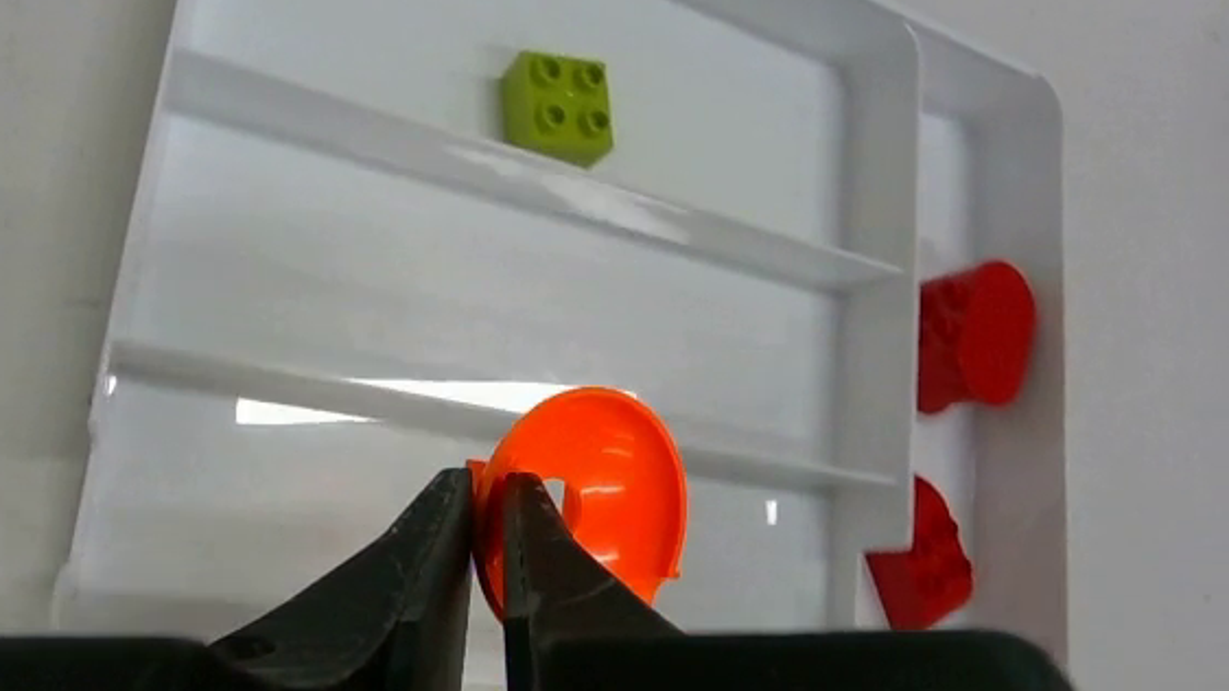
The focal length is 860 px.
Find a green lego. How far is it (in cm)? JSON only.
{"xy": [560, 101], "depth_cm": 28.1}
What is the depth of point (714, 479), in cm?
31.0
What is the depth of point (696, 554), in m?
0.30
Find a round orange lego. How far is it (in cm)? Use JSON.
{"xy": [591, 479], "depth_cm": 16.1}
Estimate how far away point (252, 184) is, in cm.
25.6
